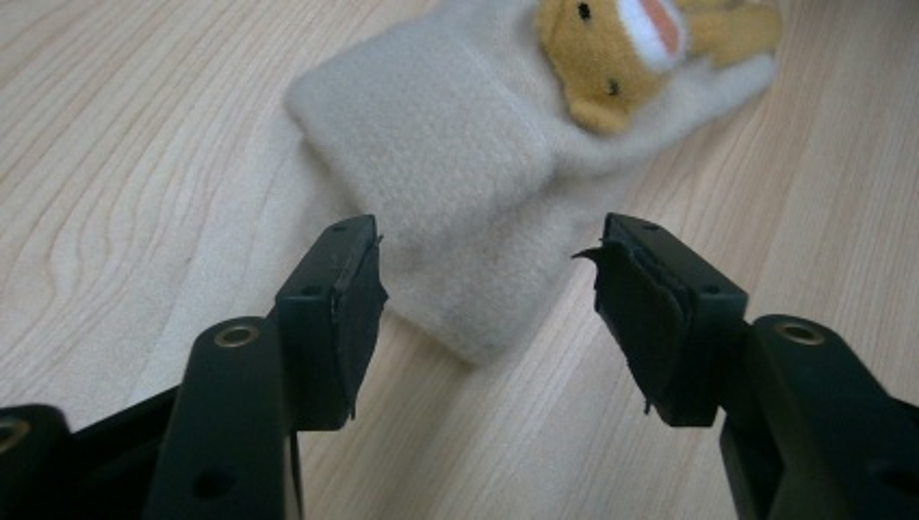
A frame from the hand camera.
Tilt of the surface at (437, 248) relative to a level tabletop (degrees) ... 45
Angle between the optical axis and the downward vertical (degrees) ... 18
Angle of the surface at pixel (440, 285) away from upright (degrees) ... 79
